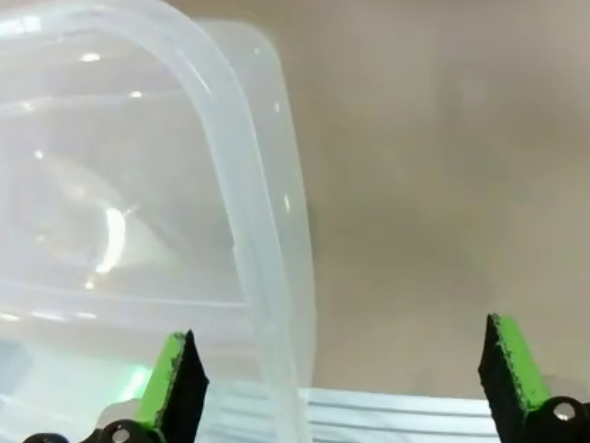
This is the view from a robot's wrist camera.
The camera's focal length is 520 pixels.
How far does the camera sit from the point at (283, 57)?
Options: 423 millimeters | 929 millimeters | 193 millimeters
193 millimeters
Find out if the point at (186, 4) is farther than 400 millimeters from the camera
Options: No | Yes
No
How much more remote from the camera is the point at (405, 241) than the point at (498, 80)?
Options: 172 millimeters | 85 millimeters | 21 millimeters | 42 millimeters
42 millimeters
